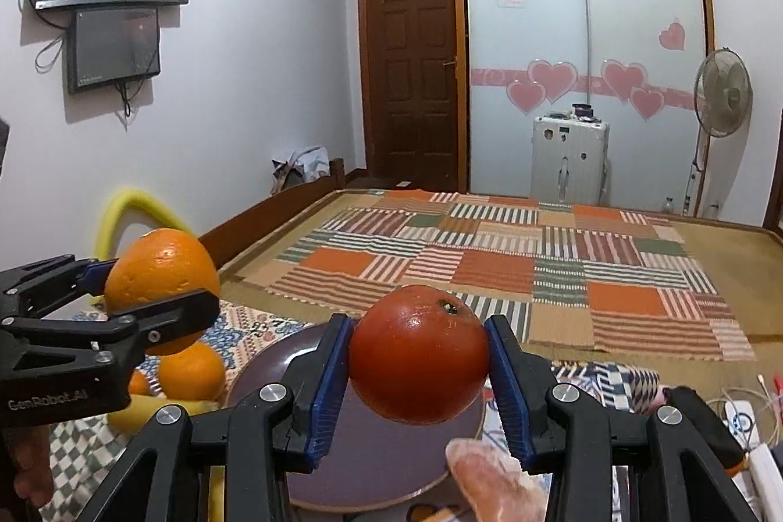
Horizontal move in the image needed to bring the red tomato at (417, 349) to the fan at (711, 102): right.
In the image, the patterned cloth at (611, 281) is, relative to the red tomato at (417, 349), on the right.
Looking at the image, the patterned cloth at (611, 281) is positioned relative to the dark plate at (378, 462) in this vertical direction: up.
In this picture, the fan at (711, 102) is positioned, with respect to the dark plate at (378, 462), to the right.
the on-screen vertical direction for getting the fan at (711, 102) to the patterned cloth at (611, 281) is down
